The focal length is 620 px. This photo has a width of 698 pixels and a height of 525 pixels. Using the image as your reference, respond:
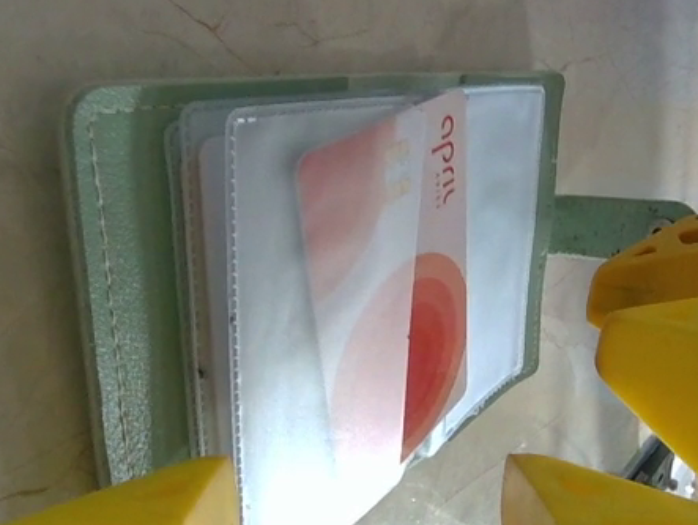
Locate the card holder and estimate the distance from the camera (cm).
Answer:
(89,316), 8.9 cm

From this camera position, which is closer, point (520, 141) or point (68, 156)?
point (68, 156)

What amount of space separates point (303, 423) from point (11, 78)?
2.90 inches

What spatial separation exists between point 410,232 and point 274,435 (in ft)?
0.162

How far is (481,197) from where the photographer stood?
0.531 ft

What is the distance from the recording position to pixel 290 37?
0.374 ft

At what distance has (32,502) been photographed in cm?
9.2

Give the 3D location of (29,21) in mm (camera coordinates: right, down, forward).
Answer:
(-41, -31, 80)

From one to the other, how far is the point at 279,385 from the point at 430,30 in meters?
0.092

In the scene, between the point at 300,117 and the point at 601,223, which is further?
the point at 601,223

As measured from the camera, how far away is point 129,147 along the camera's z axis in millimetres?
86

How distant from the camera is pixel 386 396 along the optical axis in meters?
0.136

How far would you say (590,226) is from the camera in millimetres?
198

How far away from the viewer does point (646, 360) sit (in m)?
0.118

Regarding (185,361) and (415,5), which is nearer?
(185,361)

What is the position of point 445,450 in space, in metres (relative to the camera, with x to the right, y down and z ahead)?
(0.030, 0.059, 0.194)

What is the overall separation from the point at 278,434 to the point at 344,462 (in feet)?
0.078

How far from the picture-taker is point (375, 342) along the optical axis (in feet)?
0.424
